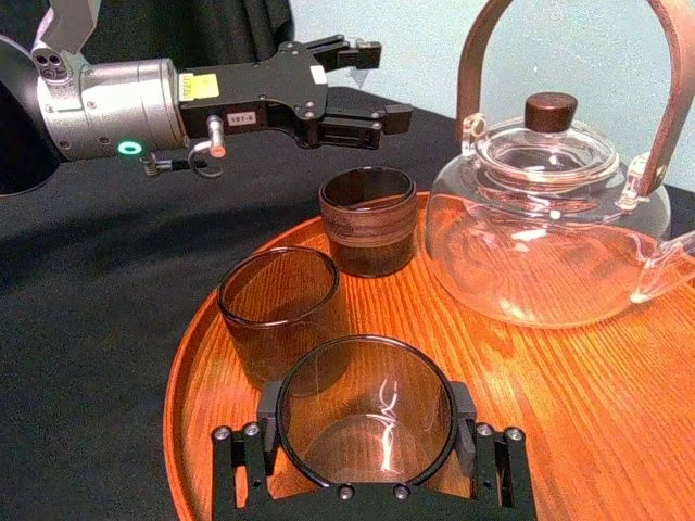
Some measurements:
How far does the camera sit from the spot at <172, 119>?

27.4 cm, roughly.

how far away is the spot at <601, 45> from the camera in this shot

Close to 40.1 cm.

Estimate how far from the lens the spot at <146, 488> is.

It's 21.3 cm away.

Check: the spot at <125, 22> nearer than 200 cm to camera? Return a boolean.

True

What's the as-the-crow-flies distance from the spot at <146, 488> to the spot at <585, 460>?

roughly 21.4 cm

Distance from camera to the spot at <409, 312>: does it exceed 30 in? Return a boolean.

False

